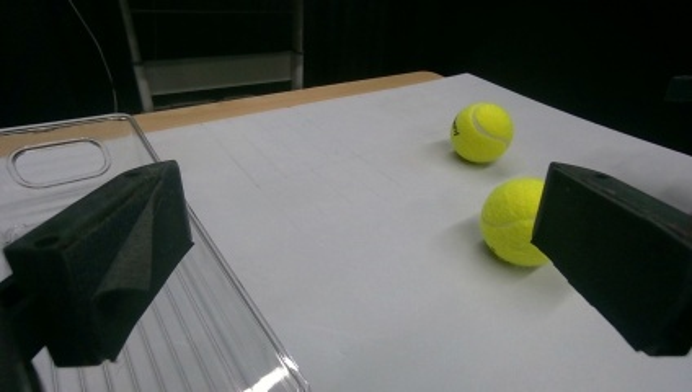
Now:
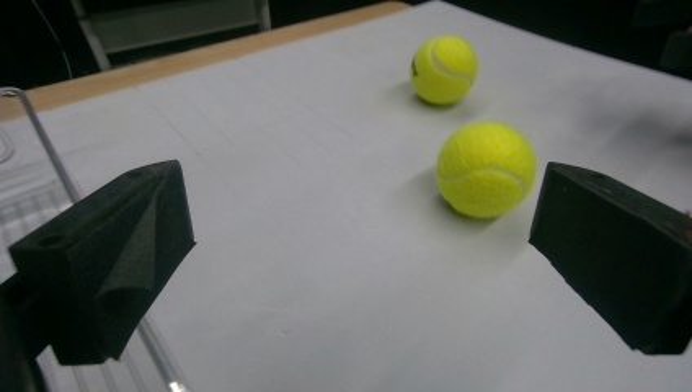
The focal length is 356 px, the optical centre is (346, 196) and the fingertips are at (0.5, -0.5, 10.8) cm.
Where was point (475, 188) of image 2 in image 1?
[521, 236]
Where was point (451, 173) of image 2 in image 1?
[497, 221]
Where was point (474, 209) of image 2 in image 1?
[518, 256]
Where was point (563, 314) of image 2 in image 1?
[609, 364]
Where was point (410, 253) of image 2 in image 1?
[457, 292]
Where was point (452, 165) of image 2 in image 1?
[500, 213]
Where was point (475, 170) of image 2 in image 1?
[522, 219]
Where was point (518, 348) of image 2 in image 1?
out of view
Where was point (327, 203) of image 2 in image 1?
[376, 240]
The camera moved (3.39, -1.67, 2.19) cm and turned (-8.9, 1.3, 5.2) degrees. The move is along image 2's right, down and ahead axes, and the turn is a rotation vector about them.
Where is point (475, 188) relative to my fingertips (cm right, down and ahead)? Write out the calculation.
In image 1: (521, 236)
Lens distortion: small
Without the rotation = (521, 236) rotated by (8.9, -1.3, -5.2) degrees = (511, 165)
Shift in x = 511 − 475 = 36 px
Pixels from centre = 511 − 346 = 165 px
Depth = (focal length × move right − pixels from centre × move ahead) / shift = (356 × 3.39 − 165 × 2.19) / 36 = (1206.84 − 361.35) / 36 = 845.49 / 36 = 23.5 cm
Right of the camera = (x − centre x) × depth / focal length = (475 − 346) × 23.5 / 356 = 8.5 cm
Down from the camera = (y − centre y) × depth / focal length = (188 − 196) × 23.5 / 356 = -0.5 cm
Offset = (right, down, depth) − fingertips = (8.5, -0.5, 23.5) − (0.5, -0.5, 10.8) = (8.0, 0.0, 12.7) cm
Would closing now pinch that exact spot? no
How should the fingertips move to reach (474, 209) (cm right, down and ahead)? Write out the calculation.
In image 1: (518, 256)
Lens distortion: small
Without the rotation = (518, 256) rotated by (8.9, -1.3, -5.2) degrees = (509, 185)
Shift in x = 509 − 474 = 35 px
Pixels from centre = 509 − 346 = 163 px
Depth = (focal length × move right − pixels from centre × move ahead) / shift = (356 × 3.39 − 163 × 2.19) / 35 = (1206.84 − 356.97) / 35 = 849.87 / 35 = 24.3 cm
Right of the camera = (x − centre x) × depth / focal length = (474 − 346) × 24.3 / 356 = 8.7 cm
Down from the camera = (y − centre y) × depth / focal length = (209 − 196) × 24.3 / 356 = 0.9 cm
Offset = (right, down, depth) − fingertips = (8.7, 0.9, 24.3) − (0.5, -0.5, 10.8) = (8.2, 1.4, 13.5) cm
Would closing now pinch that exact spot? no
